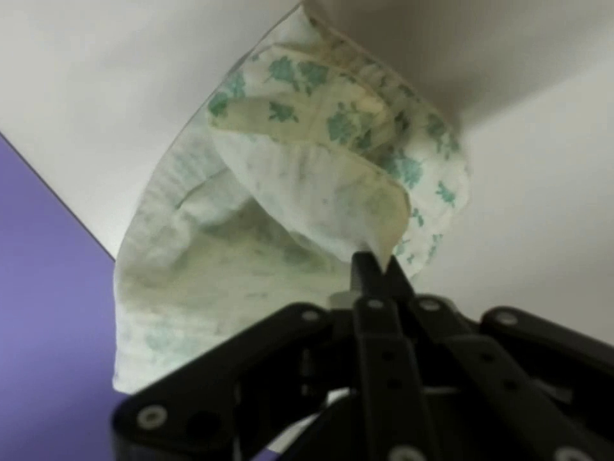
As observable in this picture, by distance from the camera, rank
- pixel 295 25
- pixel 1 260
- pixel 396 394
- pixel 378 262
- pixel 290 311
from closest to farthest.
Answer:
pixel 396 394, pixel 290 311, pixel 378 262, pixel 295 25, pixel 1 260

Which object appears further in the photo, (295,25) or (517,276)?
(517,276)

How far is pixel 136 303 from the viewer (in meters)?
0.221

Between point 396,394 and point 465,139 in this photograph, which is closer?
point 396,394

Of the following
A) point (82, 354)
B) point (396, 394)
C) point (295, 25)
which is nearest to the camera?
point (396, 394)

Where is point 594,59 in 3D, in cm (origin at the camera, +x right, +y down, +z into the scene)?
(14.6, -8.7, 24.4)

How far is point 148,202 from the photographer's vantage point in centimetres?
23.6

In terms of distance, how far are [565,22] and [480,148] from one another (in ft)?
0.232

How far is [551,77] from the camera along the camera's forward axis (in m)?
0.244

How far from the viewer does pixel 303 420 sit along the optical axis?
119 mm

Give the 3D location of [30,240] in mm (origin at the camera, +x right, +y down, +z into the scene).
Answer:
(-144, 5, 240)

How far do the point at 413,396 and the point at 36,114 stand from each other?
220mm

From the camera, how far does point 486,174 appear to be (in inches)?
10.10

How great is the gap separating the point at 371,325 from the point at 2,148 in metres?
0.207

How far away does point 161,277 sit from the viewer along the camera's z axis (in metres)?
0.228

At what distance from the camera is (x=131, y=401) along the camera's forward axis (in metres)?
0.089

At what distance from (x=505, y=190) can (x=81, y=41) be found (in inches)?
8.96

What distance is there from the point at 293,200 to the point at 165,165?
8.6 centimetres

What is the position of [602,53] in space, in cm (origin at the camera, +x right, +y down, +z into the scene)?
(14.9, -9.0, 24.3)

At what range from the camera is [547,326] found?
119mm

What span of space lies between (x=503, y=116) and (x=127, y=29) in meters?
0.191

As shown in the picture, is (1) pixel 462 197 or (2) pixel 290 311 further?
(1) pixel 462 197

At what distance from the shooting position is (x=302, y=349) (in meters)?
0.113
